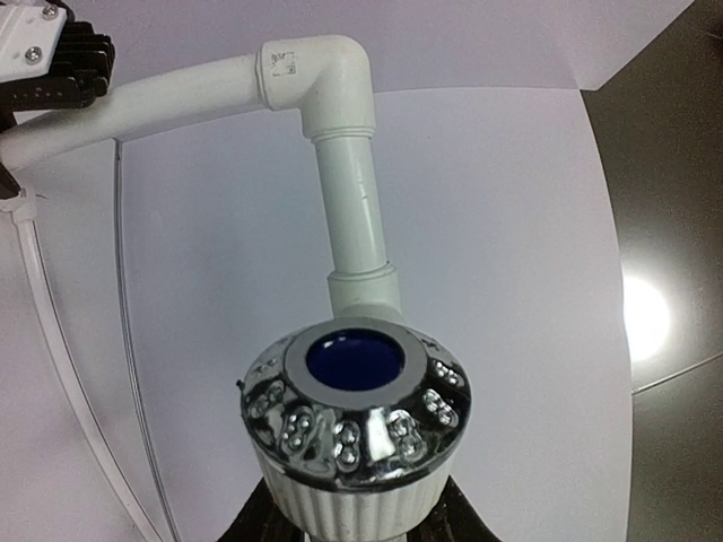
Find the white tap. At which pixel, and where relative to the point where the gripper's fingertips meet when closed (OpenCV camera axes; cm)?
[353, 425], offset (-0.2, -2.9, -4.0)

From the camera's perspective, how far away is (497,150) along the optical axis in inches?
25.26

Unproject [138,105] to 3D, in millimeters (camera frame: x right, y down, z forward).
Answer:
(-100, -78, 151)

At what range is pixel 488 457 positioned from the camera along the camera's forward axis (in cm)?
60.6

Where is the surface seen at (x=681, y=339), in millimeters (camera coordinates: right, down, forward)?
(765, 158, 672)

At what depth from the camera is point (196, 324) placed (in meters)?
0.610

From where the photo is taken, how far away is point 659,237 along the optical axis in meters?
0.684

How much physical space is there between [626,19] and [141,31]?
0.698 meters

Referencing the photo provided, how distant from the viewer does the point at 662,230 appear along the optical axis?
68.6 centimetres

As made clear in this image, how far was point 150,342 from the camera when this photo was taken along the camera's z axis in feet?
1.988

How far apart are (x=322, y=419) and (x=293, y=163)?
2.033 feet

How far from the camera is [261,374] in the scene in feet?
0.210

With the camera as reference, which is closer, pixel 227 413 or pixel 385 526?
pixel 385 526

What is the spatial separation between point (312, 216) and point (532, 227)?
38.3 centimetres

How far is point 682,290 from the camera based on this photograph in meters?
0.680

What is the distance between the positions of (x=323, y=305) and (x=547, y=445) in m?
0.486

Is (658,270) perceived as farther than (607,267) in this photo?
Yes
